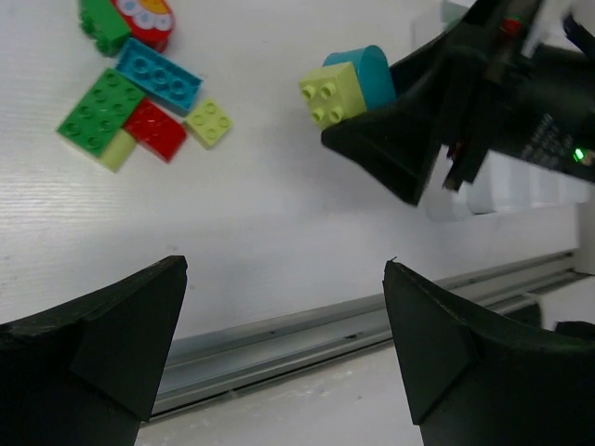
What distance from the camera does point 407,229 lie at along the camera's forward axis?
45.9cm

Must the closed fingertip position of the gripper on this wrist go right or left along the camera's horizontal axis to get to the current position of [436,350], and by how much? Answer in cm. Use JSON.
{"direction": "right", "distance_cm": 4.1}

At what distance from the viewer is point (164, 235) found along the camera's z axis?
32.1 centimetres

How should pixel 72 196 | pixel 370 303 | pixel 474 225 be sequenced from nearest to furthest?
pixel 72 196
pixel 370 303
pixel 474 225

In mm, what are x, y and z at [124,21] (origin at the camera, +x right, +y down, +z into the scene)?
(-133, -157, 276)

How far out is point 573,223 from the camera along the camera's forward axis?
0.658m

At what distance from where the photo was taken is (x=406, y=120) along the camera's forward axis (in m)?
0.193

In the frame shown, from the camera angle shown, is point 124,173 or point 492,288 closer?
point 124,173

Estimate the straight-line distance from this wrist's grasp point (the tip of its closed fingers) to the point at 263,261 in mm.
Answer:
219

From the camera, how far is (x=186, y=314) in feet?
1.085

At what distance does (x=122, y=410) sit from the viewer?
98mm

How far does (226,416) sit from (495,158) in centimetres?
49.7

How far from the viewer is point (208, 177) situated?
339mm

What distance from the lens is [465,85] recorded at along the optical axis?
0.522ft

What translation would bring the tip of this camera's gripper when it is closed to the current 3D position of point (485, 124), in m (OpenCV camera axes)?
(0.098, -0.066, 0.027)

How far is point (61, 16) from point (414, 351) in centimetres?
34.5

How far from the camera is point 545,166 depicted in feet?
0.630

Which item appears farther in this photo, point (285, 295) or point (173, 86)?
point (285, 295)

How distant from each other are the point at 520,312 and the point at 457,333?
1.926ft

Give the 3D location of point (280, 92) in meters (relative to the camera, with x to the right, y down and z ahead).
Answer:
(-0.018, -0.137, 0.373)

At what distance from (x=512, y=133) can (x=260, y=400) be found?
317mm

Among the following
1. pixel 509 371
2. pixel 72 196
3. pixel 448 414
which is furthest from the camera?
pixel 72 196

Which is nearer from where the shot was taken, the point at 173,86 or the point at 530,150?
the point at 530,150

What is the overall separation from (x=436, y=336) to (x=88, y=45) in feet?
1.096

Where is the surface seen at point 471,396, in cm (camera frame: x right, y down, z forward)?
(3.6, 3.5, 7.4)

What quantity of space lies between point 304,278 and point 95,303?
0.303m

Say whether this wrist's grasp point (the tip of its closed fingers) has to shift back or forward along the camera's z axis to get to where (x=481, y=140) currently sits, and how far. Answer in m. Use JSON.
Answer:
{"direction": "forward", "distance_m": 0.035}
